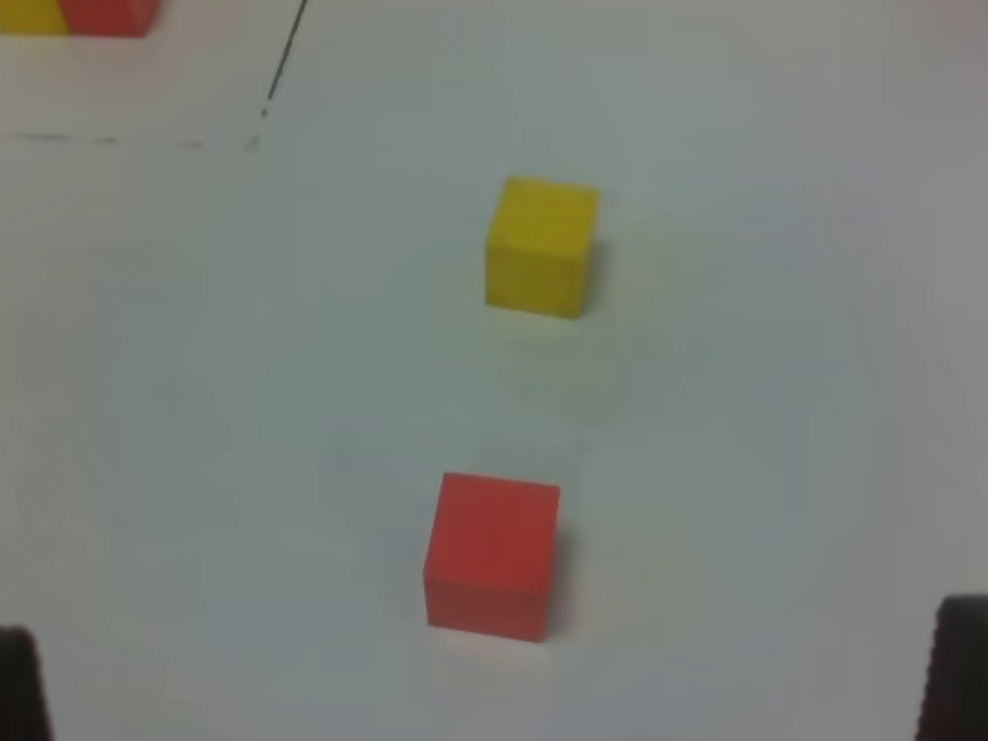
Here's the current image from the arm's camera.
Is my end effector aligned on the red cube located at x=490, y=555 inside 2 inches?
No.
Say whether the yellow cube located at x=542, y=247 is left of the gripper.
No.
Along the gripper's pointing direction, how far is the fingertip plane from the yellow cube located at x=542, y=247?
13.0 inches forward.
Advance the TCP 6 inches along its approach direction: would it remain short of the red cube located at x=490, y=555?
Yes.
